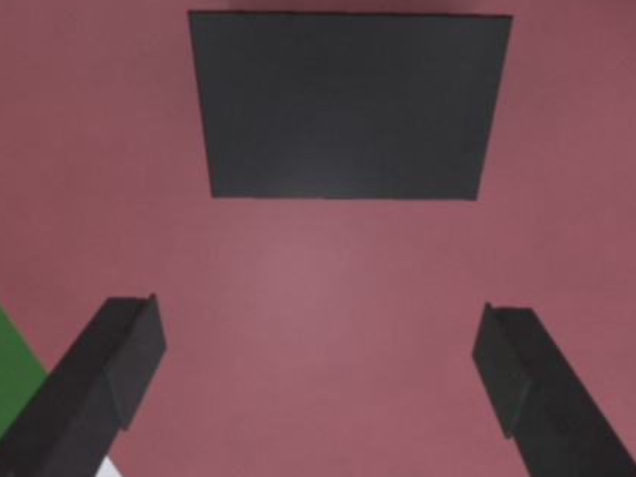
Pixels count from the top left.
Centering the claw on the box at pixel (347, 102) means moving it 0.8 centimetres right and 4.7 centimetres up.
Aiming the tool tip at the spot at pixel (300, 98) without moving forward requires 0.7 centimetres left and 4.8 centimetres up.
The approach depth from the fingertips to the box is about 4.7 centimetres.
